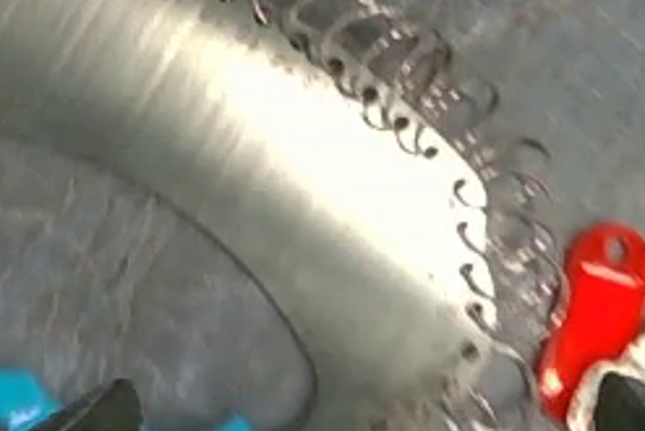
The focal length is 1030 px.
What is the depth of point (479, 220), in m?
0.238
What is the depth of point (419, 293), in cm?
23.6
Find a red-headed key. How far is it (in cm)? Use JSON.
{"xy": [609, 259], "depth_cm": 24.2}
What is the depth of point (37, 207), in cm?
22.1
